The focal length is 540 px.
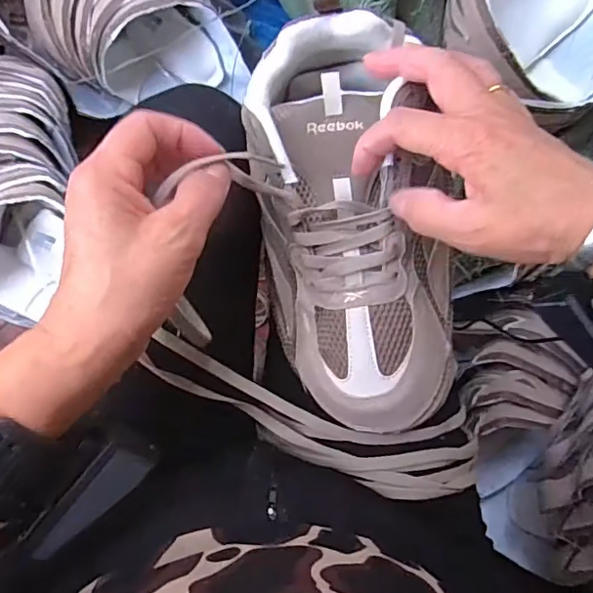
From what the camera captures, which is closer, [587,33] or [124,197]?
[124,197]

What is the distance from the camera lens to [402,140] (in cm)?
27.0

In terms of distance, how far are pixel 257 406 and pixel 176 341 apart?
0.071 m

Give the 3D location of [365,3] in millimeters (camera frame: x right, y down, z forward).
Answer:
(64, -269, 489)

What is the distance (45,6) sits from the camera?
0.686 meters

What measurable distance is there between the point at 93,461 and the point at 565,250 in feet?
0.789

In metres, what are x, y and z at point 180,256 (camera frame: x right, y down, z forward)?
(-0.053, -0.019, 0.253)

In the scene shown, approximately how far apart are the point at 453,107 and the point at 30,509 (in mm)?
282

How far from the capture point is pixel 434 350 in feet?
1.107

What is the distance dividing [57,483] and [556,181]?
0.877 feet

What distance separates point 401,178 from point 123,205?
6.07 inches

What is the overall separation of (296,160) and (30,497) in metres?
0.223

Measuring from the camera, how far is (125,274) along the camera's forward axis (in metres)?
0.240

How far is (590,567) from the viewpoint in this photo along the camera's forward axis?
2.047ft

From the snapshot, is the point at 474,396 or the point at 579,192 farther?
the point at 474,396

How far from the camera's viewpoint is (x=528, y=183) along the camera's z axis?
240 mm

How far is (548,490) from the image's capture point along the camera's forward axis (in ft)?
2.159

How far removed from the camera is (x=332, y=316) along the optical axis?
0.330 m

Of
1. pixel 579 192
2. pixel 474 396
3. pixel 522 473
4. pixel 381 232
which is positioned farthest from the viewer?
pixel 522 473

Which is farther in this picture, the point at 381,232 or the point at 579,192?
the point at 381,232

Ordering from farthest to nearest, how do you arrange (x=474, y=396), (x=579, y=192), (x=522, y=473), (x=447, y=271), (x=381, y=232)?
(x=522, y=473) → (x=474, y=396) → (x=447, y=271) → (x=381, y=232) → (x=579, y=192)

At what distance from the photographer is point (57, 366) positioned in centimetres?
23.7

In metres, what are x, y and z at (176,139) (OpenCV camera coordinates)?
(-0.062, -0.082, 0.283)
